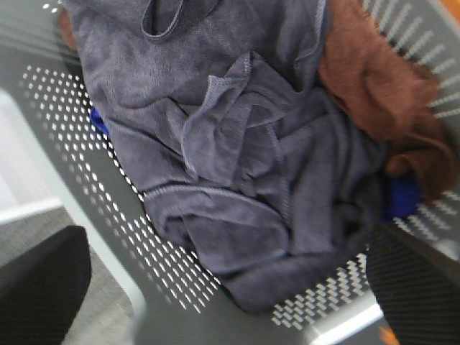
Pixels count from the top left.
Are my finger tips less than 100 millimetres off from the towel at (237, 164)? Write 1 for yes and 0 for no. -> 0
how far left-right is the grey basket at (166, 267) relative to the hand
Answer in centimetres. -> The left/right gap between the gripper fingers and the grey basket at (166, 267) measures 4.9 centimetres to the left.
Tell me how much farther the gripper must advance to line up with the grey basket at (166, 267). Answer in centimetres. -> Projected onto the approach axis, the distance from the fingertips to the grey basket at (166, 267) comes to 13.8 centimetres.
